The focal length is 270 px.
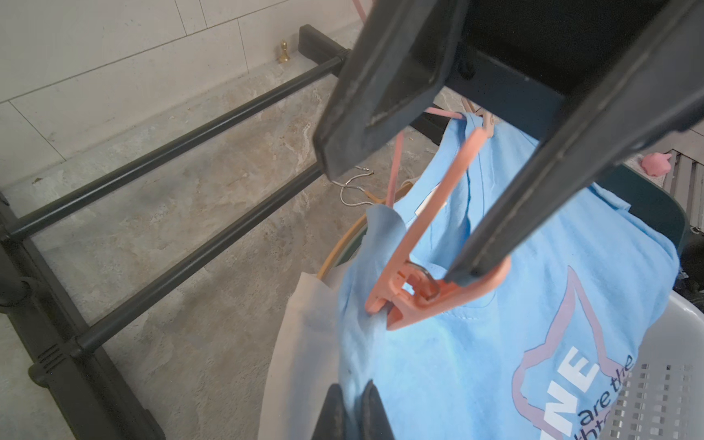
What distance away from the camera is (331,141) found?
0.07 meters

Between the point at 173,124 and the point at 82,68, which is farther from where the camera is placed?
the point at 173,124

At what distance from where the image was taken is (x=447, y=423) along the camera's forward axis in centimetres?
15.3

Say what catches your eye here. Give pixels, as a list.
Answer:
- thin pink hanger [395,166]
- peach clothespin [428,291]

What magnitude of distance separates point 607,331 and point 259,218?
358 mm

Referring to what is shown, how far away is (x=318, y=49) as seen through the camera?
561 mm

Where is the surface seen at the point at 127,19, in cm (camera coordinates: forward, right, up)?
(36.7, -28.9, 24.2)

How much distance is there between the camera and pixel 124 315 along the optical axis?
0.25 meters

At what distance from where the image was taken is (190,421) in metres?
0.24

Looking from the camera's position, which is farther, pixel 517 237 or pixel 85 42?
pixel 85 42

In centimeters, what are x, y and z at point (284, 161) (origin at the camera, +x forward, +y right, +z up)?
(41.5, -10.2, 8.1)

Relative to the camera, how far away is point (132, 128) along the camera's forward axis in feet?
1.37

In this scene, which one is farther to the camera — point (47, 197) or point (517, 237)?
point (47, 197)

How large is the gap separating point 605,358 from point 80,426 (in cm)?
42.4

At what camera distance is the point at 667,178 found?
0.52 metres

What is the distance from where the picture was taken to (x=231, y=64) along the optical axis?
50.3cm

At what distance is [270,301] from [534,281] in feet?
0.85

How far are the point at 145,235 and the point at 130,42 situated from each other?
0.829ft
